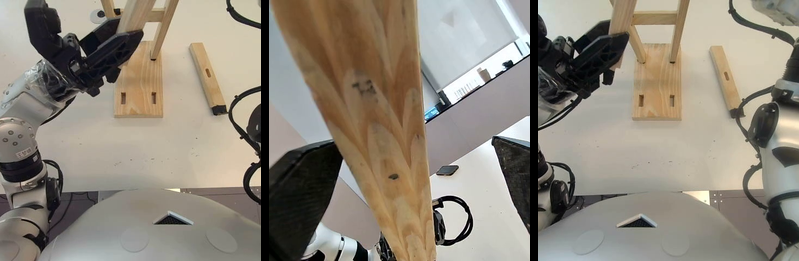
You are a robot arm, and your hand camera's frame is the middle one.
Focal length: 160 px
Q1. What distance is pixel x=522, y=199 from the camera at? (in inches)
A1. around 3 in

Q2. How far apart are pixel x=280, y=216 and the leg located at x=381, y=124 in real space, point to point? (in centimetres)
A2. around 4 cm

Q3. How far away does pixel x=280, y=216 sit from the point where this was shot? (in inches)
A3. around 2 in

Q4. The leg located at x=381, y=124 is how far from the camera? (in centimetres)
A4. around 6 cm

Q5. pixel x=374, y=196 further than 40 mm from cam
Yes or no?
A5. yes

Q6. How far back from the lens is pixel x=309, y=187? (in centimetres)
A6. around 7 cm

